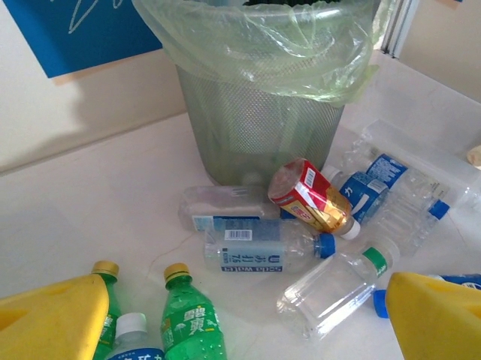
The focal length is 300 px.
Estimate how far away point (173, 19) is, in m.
0.262
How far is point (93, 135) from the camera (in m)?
0.593
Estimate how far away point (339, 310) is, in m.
0.300
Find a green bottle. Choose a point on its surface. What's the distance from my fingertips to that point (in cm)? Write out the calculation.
Where the fingertips would meet: at (245, 289), depth ≈ 9.4 cm
Green bottle: at (192, 337), depth ≈ 28.1 cm
Forward = object depth - fingertip depth = 28.1 - 9.4 = 18.7 cm
Right of the fingertips ≈ -4.8 cm
Down from the fingertips ≈ 11.6 cm
Distance = √(forward² + right² + down²) = √(18.7² + (-4.8)² + 11.6²) = 22.5 cm
